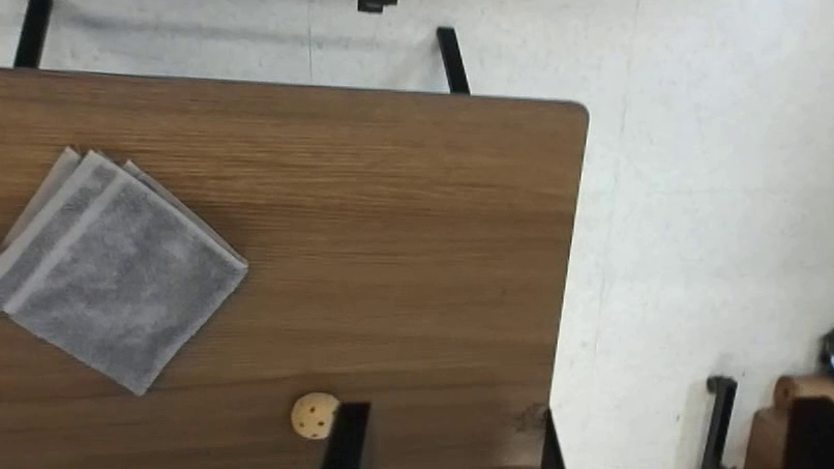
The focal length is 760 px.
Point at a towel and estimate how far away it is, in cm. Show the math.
Location: (119, 274)
Edge pixels: (42, 339), (170, 192)
Size in pixels = sqrt((170 - 42)^2 + (339 - 192)^2) = 195 px
True size: about 17.9 cm
Depth = focal length * true size / size in pixels = 760 * 17.9 / 195 = 69.8 cm
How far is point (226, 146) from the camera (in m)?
0.676
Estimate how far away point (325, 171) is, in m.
0.703
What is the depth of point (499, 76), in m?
1.454
